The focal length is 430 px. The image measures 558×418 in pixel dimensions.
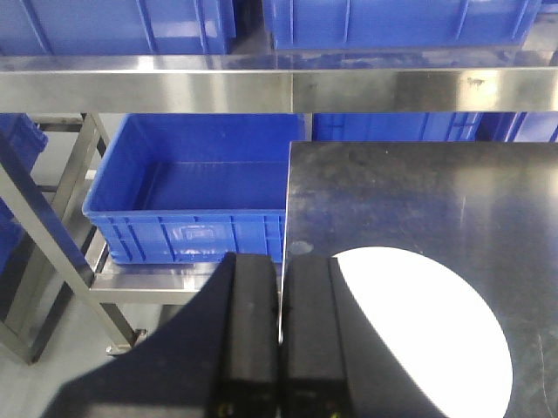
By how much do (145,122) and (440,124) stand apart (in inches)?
28.76

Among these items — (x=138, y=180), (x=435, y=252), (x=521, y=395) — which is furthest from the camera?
(x=138, y=180)

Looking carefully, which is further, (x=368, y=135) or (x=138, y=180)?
(x=138, y=180)

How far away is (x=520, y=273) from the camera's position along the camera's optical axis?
0.416 m

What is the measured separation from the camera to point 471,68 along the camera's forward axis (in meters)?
0.472

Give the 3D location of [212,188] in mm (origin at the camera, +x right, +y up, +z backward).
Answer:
(-135, -4, -1064)

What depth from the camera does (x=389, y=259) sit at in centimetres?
41.9

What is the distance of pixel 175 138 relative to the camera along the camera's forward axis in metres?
1.074

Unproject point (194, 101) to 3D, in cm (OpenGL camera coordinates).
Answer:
(-8.7, 10.3, -52.2)

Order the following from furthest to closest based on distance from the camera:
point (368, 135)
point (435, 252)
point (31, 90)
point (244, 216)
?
1. point (368, 135)
2. point (244, 216)
3. point (31, 90)
4. point (435, 252)

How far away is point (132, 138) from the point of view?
3.369 ft

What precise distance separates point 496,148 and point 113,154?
733 mm

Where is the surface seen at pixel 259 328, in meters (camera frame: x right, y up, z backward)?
(-0.002, -0.029, -0.087)

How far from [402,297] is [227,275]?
1.134ft

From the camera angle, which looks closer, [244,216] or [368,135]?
[244,216]

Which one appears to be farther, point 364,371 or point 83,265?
point 83,265

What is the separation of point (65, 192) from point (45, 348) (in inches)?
17.47

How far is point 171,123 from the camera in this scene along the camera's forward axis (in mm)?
1041

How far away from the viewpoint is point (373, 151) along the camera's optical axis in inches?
21.21

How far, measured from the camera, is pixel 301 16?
1.639 ft

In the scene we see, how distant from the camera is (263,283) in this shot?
4.01 inches

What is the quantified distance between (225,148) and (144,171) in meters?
0.210

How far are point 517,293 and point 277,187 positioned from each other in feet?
2.255
